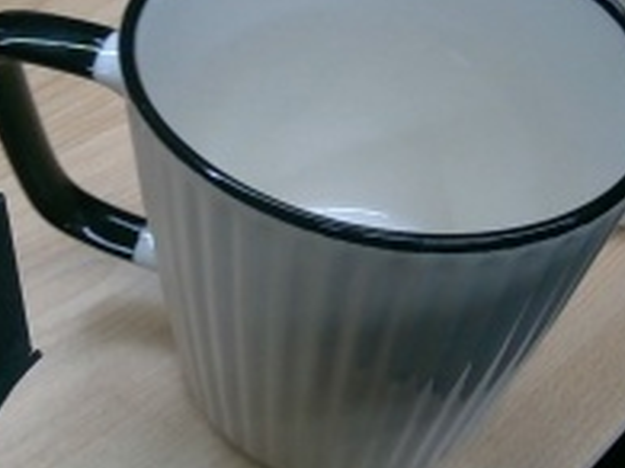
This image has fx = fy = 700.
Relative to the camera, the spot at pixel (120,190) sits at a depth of 9 in.
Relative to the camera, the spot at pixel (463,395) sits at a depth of 5 in.
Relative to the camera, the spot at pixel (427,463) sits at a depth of 6 in.
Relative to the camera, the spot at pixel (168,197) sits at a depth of 4 in.
